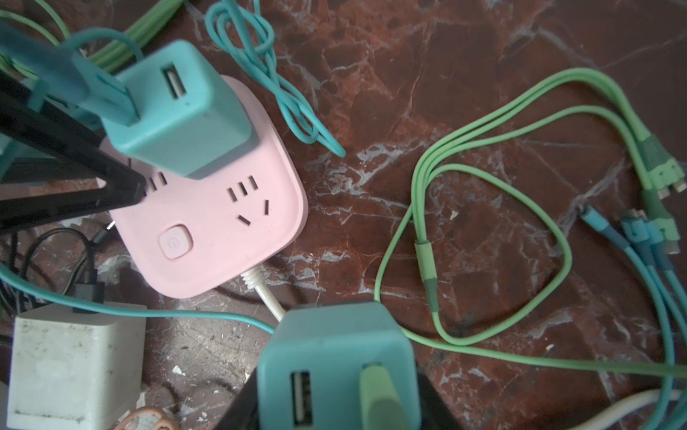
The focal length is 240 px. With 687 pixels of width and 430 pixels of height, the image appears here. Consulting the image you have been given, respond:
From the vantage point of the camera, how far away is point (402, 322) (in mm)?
158

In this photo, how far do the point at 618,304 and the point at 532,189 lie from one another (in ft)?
0.297

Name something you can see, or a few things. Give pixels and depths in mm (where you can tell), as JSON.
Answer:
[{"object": "desk", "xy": [483, 111], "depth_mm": 159}, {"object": "pink socket", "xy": [223, 238], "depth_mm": 129}, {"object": "teal plug", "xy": [326, 342], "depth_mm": 61}, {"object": "green cable", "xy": [379, 391]}]

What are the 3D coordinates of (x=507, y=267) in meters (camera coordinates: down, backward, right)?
(0.031, -0.159, 0.113)

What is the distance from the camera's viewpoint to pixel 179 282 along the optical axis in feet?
0.424

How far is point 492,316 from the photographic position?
0.159 metres

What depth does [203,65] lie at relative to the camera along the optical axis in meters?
0.085

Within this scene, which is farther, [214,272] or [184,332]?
[184,332]

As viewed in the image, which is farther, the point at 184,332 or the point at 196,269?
the point at 184,332

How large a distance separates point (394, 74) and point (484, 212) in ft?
0.339

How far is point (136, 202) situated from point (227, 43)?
91mm

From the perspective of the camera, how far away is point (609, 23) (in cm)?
15.8

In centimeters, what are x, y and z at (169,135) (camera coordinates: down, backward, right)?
(-2.7, -8.6, -5.9)

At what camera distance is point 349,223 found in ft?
0.522

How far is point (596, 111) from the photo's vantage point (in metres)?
0.155

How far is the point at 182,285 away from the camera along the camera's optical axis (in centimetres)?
12.9

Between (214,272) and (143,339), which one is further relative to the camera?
(143,339)

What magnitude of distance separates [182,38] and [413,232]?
0.194m
